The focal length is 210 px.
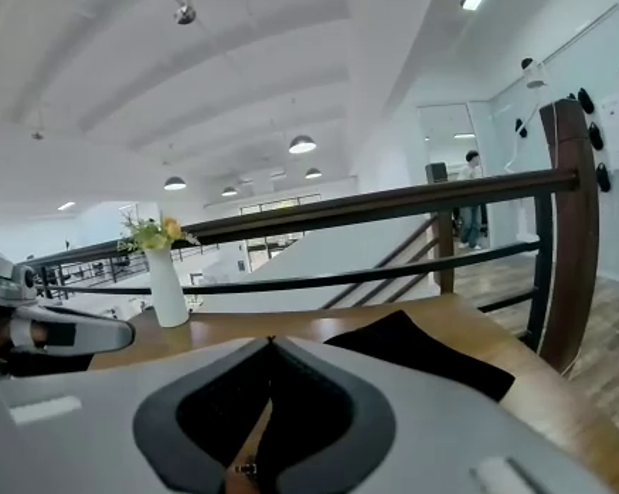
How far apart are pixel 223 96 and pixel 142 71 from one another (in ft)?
5.319

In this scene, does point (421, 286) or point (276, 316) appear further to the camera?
point (421, 286)

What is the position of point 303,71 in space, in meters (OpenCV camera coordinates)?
(0.007, -3.262, 3.326)

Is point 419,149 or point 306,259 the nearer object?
point 306,259

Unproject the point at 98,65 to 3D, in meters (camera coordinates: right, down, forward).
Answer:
(-3.169, -2.853, 1.684)

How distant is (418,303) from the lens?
0.562 metres

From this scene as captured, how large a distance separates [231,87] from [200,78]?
0.628 m

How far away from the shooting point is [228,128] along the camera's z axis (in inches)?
173.94

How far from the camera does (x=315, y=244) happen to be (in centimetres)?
219.0

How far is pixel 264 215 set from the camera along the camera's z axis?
0.670 metres

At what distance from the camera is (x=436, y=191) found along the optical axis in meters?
0.619

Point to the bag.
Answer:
(418, 350)

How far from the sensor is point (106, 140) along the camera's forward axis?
341.2 cm

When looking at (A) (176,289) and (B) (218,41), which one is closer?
(A) (176,289)

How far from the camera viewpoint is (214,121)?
4088 mm

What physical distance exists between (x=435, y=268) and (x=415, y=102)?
11.632 ft

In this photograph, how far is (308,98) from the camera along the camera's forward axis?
405.2 centimetres

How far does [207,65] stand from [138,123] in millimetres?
2171
